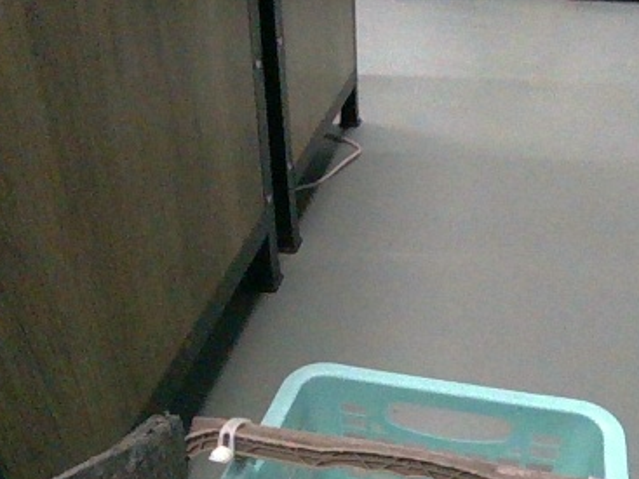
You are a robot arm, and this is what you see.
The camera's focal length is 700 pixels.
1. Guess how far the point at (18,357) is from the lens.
46.4 cm
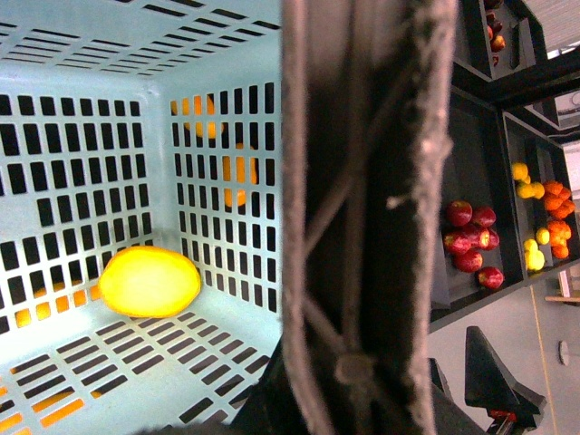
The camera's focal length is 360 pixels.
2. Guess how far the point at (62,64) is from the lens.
17.0 cm
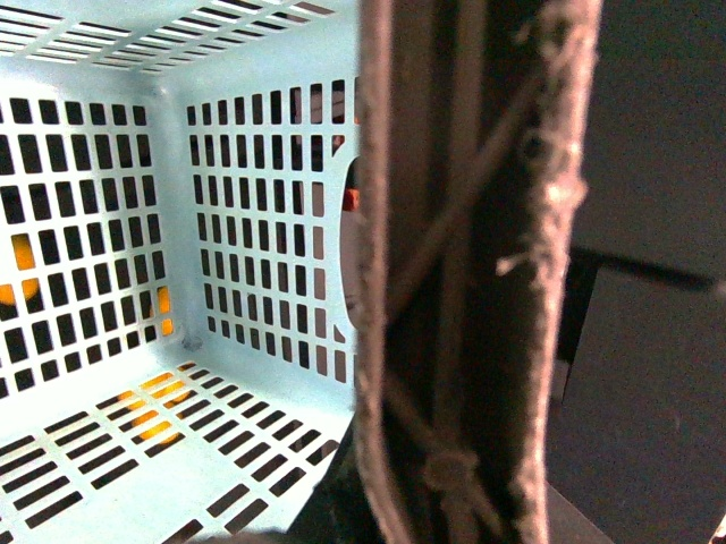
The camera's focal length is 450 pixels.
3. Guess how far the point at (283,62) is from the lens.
25.4 cm
